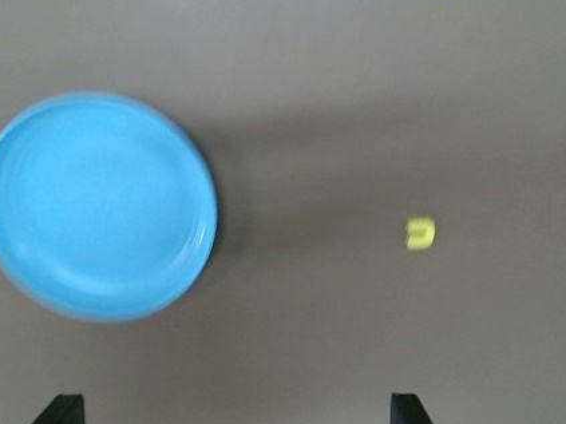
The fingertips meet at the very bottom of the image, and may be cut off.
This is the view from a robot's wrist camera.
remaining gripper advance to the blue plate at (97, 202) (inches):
11.6
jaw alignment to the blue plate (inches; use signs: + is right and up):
[-5.6, +1.7]
